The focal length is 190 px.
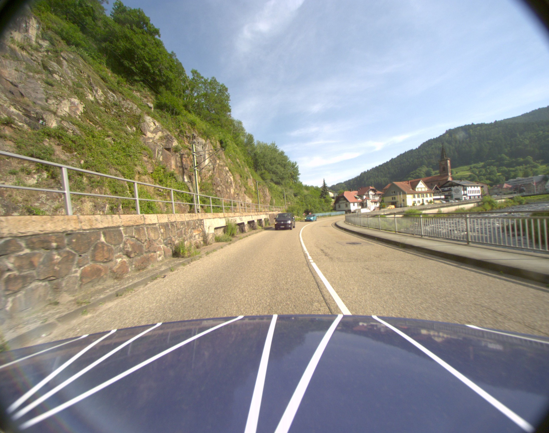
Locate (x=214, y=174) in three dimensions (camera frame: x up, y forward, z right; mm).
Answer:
(6832, 29865, -9503)

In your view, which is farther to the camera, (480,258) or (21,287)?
(480,258)

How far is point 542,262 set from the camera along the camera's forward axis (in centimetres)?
514

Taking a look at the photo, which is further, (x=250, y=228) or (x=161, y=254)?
(x=250, y=228)

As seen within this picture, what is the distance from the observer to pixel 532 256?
5.25m

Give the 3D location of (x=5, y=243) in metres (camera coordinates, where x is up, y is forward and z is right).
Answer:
(-0.37, 2.89, -4.05)

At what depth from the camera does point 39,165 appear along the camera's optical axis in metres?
9.96

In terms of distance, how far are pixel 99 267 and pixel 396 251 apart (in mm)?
10307

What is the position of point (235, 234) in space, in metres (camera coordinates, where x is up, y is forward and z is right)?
(-1.13, 14.11, -2.93)

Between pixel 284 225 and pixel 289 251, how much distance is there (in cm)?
1284

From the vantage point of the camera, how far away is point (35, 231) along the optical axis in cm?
327

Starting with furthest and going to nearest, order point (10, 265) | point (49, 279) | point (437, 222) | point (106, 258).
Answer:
point (437, 222), point (106, 258), point (49, 279), point (10, 265)

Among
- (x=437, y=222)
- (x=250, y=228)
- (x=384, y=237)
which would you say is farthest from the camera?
(x=250, y=228)

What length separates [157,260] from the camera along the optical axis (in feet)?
21.0

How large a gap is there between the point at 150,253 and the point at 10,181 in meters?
9.10

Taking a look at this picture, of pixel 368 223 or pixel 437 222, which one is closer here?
pixel 437 222

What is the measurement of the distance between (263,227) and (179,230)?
18049 millimetres

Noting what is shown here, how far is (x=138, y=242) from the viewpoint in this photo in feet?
18.5

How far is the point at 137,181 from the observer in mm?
16302

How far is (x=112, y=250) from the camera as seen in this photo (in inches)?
188

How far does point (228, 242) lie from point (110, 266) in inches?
276

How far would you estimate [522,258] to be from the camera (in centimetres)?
559

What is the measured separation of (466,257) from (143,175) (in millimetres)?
21176
